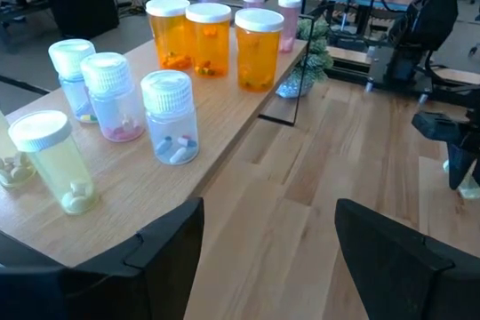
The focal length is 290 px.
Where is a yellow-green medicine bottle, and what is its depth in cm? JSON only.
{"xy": [40, 132], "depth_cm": 14.3}
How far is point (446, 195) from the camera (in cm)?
39.8
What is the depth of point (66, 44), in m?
0.224
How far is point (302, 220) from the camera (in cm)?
36.0
